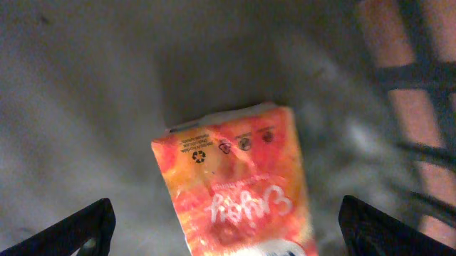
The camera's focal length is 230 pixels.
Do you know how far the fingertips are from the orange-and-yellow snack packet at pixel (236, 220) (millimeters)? 6
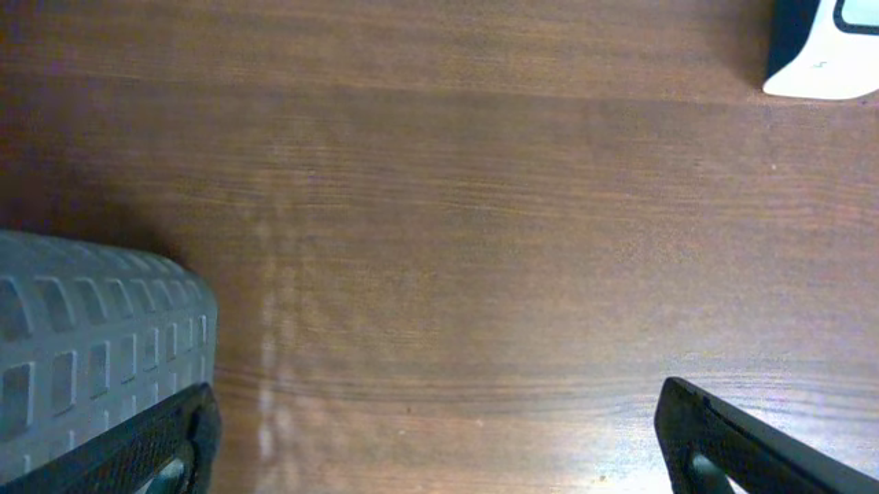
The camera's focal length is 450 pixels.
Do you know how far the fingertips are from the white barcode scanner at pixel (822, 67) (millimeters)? 425
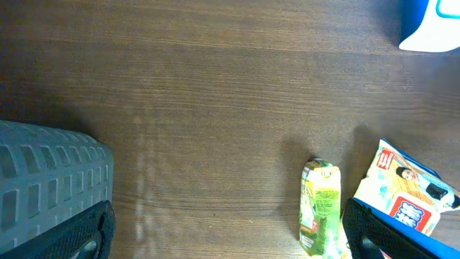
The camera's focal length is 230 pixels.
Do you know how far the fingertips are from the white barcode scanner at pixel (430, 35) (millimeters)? 430
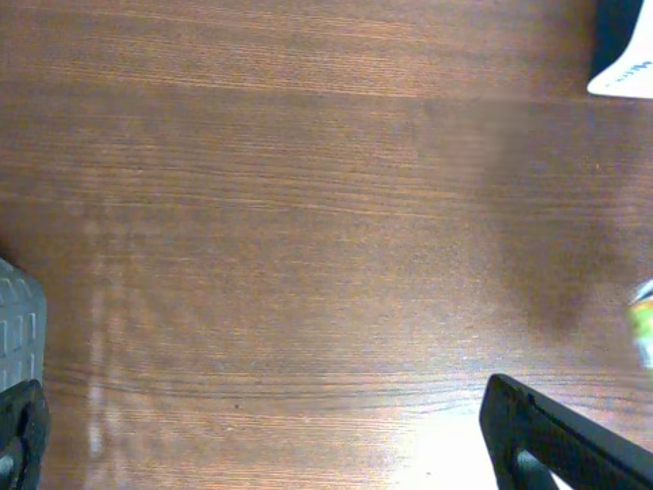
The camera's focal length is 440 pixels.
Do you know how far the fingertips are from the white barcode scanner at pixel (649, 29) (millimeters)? 411
